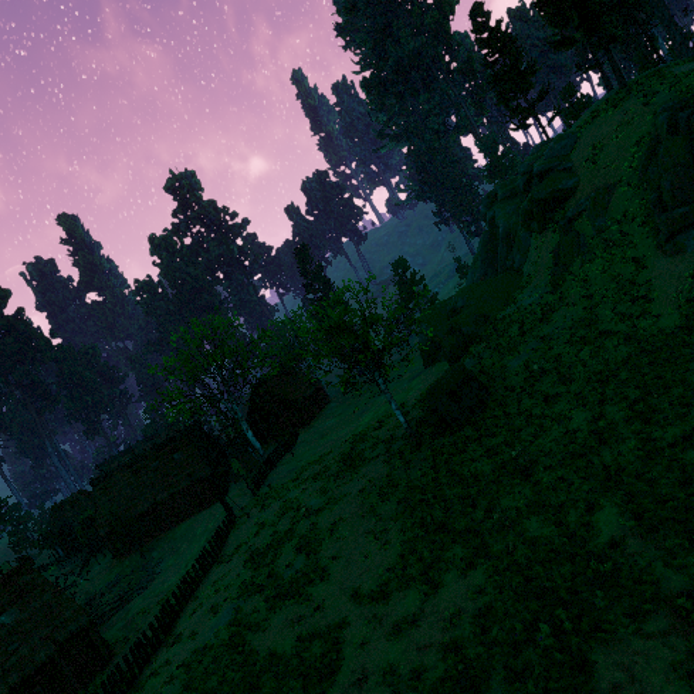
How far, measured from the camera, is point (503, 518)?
15728 millimetres

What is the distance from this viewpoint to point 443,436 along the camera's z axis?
82.6 feet

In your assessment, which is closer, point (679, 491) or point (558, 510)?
point (679, 491)

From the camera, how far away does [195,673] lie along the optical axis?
753 inches

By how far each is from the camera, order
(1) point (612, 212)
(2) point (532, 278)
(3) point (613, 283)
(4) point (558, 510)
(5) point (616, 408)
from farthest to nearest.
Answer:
(2) point (532, 278) > (1) point (612, 212) > (3) point (613, 283) > (5) point (616, 408) > (4) point (558, 510)

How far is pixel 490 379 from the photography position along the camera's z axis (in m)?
26.7

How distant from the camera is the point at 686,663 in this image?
30.5 feet

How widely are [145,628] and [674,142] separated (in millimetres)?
41408

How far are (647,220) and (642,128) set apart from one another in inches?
225

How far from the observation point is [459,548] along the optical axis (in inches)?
668

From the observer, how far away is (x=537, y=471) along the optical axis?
56.5 ft

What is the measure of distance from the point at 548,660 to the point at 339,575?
11.2m

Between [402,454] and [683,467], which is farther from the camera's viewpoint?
[402,454]

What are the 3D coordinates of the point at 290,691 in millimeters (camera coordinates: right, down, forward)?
(-1976, 12018, 15827)

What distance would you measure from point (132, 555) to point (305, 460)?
2085 centimetres

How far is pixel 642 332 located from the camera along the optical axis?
19228mm

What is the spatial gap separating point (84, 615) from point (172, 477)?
60.1 ft

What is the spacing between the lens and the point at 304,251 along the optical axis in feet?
252

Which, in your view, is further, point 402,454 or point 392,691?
point 402,454

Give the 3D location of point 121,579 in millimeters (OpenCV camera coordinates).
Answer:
(-20972, 21650, 42151)

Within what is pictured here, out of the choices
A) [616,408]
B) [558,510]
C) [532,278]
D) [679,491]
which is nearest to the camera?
[679,491]

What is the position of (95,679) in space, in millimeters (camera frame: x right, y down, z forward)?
(-15190, 20095, 27425)

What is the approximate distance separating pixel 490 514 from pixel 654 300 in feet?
39.1
